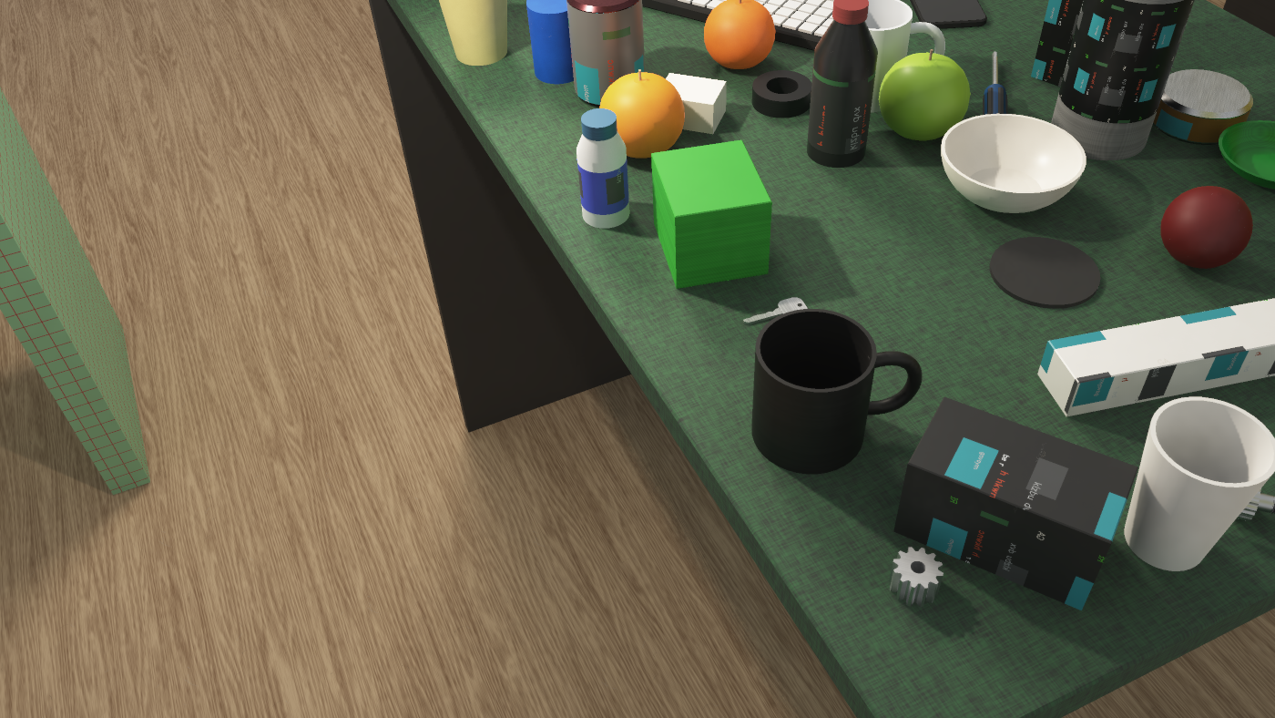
Query: Guess how far the bottle at pixel <842, 87> is from the lens.
Result: 96.7 cm
Query: At what distance from the camera does the cylinder at pixel <550, 40> appear?
Result: 111.9 cm
Query: Which sits closer to the camera, the can at pixel <1201, 106> or point <80, 37>, in this frame?
Result: the can at pixel <1201, 106>
Query: How far is point <819, 671> from me, looking through this camera?
Result: 164.1 cm
Query: depth check: point <766, 164> beyond point <1177, 234>? Return a boolean.
Result: true
Query: Estimate the camera's range to point <1190, 124>.
Result: 101.5 cm
Query: How far away from the viewer does point <788, 340> sit?
Result: 77.9 cm
Query: how far is it the bottle at pixel <842, 87> to the cylinder at pixel <550, 40>
Result: 32.3 cm
